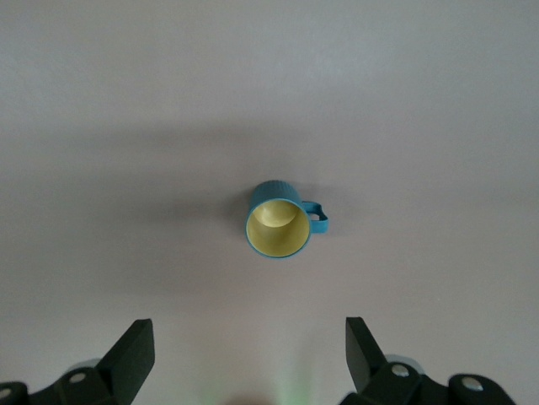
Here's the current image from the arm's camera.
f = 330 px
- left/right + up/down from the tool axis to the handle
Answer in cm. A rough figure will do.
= right 7, up 0
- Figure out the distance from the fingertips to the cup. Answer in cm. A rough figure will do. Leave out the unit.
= 34
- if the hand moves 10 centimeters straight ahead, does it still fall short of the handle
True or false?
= True
